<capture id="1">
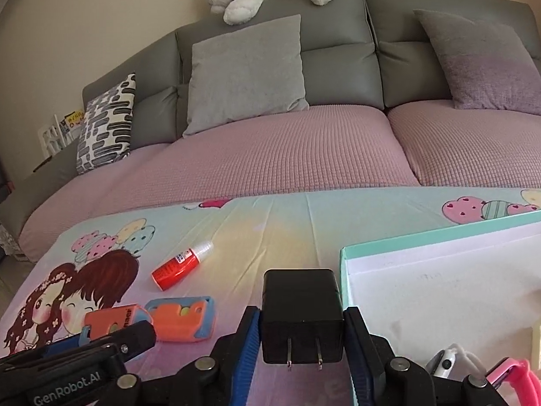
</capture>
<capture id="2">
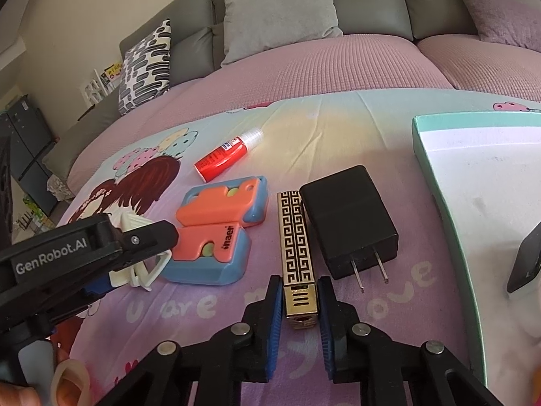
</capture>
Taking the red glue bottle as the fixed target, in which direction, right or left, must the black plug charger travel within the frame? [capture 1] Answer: Left
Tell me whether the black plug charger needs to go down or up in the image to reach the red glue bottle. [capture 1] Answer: Up
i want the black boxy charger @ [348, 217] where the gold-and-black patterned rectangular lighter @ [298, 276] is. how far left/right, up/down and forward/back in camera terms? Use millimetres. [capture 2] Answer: Left: 25 millimeters; down: 29 millimeters; back: 2 millimeters
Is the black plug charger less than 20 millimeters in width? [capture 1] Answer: No
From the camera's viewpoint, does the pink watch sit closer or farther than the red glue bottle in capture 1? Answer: Closer
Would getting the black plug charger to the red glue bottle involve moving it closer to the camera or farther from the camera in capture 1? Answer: Farther
